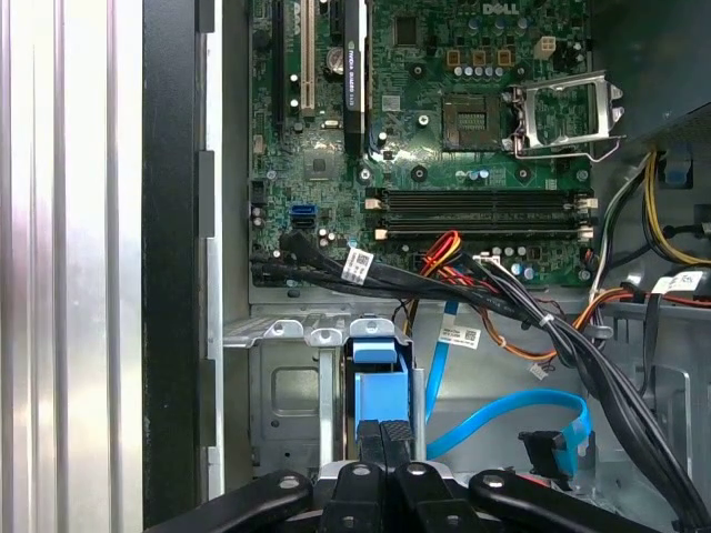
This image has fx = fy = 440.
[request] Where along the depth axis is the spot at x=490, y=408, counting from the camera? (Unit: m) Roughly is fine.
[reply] 0.22
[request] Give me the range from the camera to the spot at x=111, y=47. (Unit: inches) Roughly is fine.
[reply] 13
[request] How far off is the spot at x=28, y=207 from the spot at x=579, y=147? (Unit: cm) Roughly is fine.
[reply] 40
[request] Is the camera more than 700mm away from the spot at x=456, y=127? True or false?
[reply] false
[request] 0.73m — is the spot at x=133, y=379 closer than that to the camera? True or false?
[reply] true
